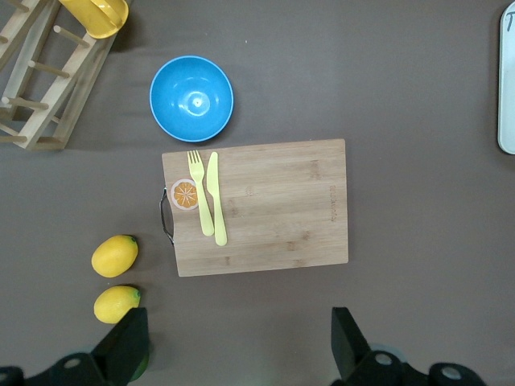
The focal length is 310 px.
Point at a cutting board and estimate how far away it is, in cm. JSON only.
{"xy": [283, 190], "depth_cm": 56.9}
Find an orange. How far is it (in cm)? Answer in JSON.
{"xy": [185, 199], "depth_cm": 56.2}
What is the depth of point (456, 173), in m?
0.59
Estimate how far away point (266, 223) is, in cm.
57.9
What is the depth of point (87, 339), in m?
0.62
